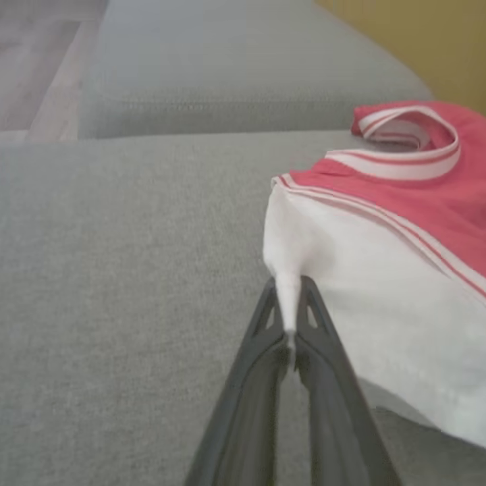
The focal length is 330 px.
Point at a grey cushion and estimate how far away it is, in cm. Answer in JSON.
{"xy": [212, 66], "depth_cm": 44.1}
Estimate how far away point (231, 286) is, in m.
0.163
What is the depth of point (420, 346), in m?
0.130
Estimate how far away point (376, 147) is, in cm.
29.2
